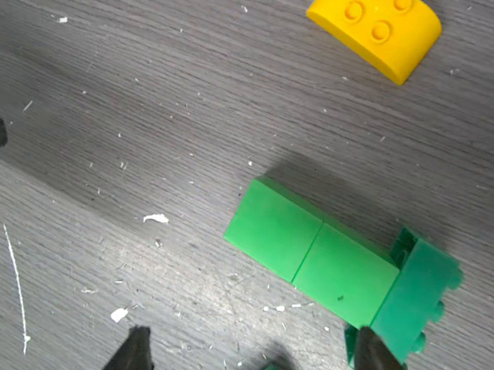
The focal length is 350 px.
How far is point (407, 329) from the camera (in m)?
0.151
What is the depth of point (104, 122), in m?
0.220
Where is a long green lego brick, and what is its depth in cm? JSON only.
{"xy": [274, 226], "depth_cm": 16.4}
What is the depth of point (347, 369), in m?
0.187
